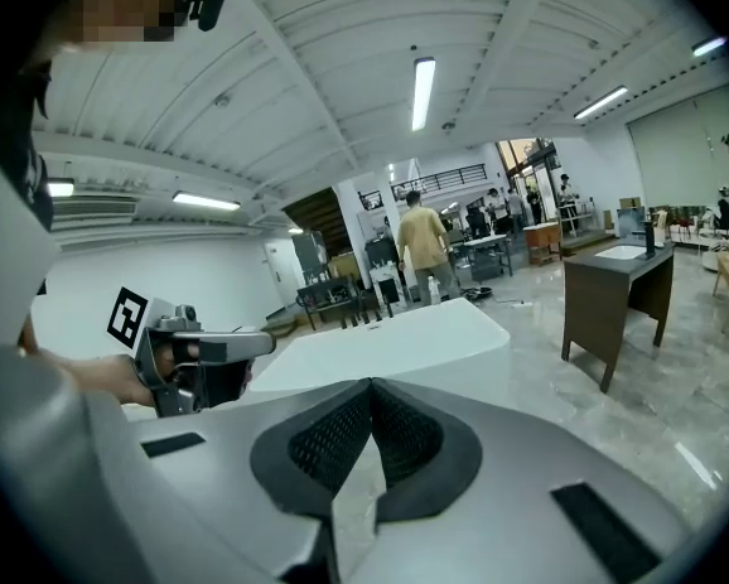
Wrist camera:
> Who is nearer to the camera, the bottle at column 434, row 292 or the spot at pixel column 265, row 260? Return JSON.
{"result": "bottle at column 434, row 292"}
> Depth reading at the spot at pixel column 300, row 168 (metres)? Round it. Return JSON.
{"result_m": 3.0}
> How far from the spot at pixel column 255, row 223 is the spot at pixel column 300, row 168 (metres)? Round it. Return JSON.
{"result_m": 1.9}
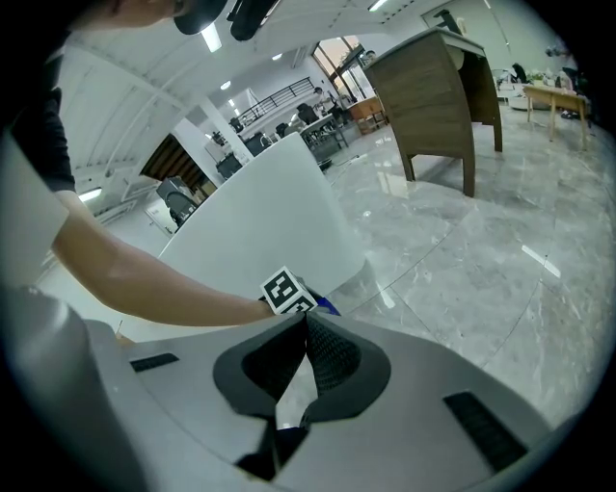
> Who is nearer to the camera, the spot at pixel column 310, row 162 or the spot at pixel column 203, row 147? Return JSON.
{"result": "spot at pixel column 310, row 162"}
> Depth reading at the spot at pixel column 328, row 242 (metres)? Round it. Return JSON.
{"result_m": 0.5}
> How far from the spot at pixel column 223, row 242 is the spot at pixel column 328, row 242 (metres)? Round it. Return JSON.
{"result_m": 0.3}
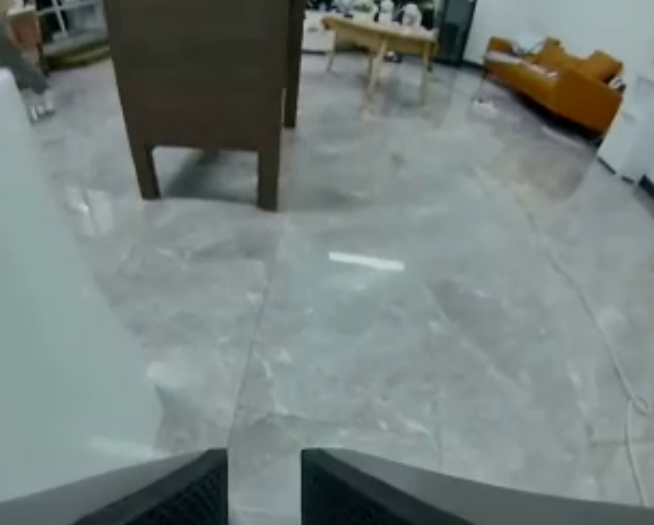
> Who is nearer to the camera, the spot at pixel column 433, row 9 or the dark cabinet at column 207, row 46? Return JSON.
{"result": "dark cabinet at column 207, row 46"}
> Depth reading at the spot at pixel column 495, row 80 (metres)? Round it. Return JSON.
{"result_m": 4.0}
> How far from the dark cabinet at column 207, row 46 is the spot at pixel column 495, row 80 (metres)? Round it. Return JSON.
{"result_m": 4.5}
